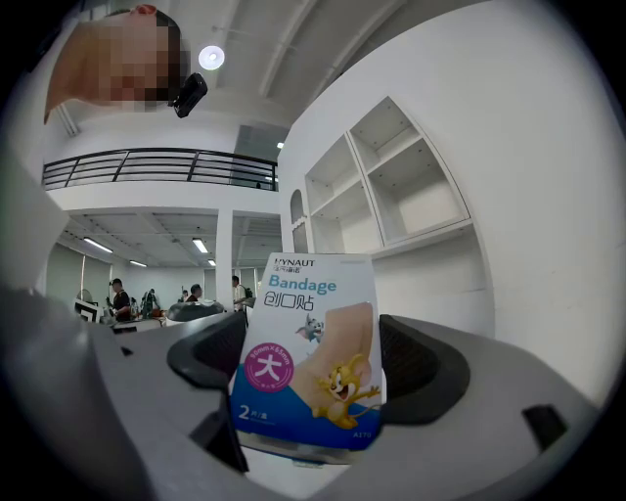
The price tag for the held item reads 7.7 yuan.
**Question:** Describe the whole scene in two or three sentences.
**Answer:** A gripper with black jaws holds a white and blue bandage box with cartoon characters on it, in a bright indoor space. Empty white shelves are on the right, and a black railing runs along an upper level. A person with a blurred face is close by at the upper left, and a few other people are in the background.

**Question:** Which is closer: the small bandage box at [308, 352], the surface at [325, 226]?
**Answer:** The small bandage box at [308, 352].

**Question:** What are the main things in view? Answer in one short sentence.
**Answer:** There is a bandage box, a gripper with black jaws, white shelves, a black railing, ceiling lights and several people.

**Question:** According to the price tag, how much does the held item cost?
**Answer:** 7.7 yuan

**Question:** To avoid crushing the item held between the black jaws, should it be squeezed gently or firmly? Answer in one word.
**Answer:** Gently

